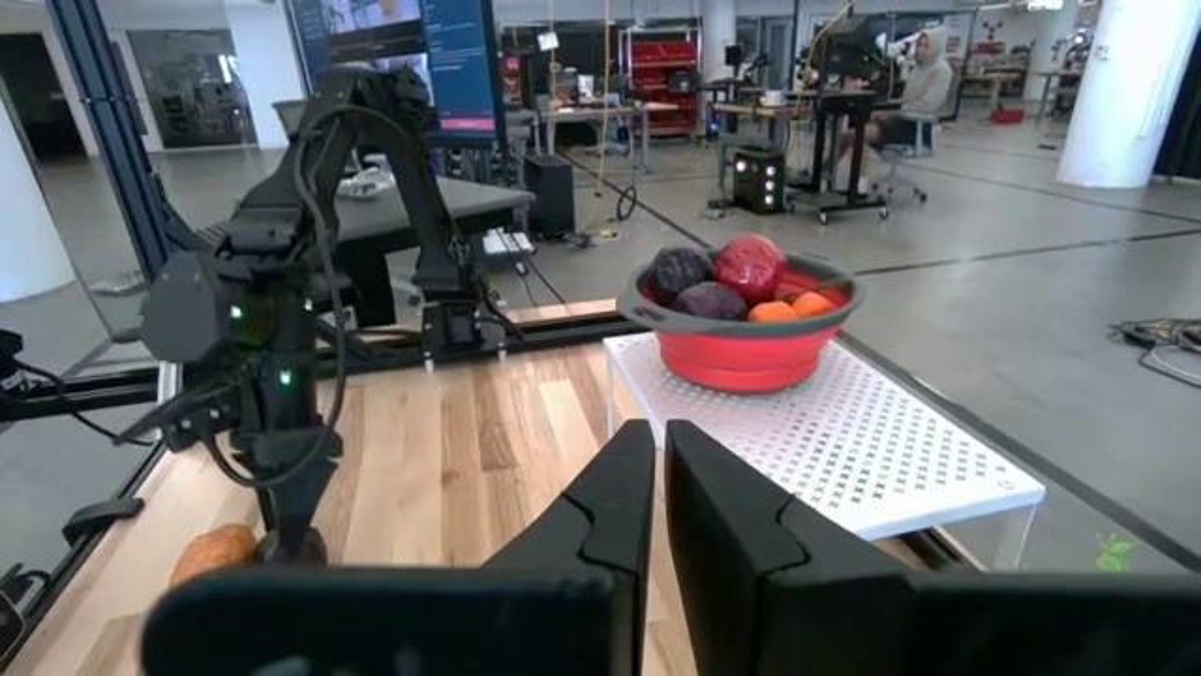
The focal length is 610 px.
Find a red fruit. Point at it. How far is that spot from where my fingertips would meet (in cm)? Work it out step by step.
Where the fingertips would meet: pixel (662, 441), depth ≈ 10.9 cm
Red fruit: pixel (753, 263), depth ≈ 51.4 cm
Forward = object depth - fingertip depth = 51.4 - 10.9 = 40.5 cm
Right of the fingertips ≈ 11.6 cm
Down from the fingertips ≈ -8.2 cm
Straight-line distance = sqrt(forward^2 + right^2 + down^2) = sqrt(40.5^2 + 11.6^2 + (-8.2)^2) = 42.9 cm
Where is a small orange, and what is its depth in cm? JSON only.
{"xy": [811, 307], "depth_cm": 49.7}
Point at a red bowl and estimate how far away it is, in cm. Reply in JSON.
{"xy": [727, 355], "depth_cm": 47.9}
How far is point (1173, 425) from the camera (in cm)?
212.9
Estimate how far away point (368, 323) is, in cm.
113.7
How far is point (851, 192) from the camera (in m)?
4.816
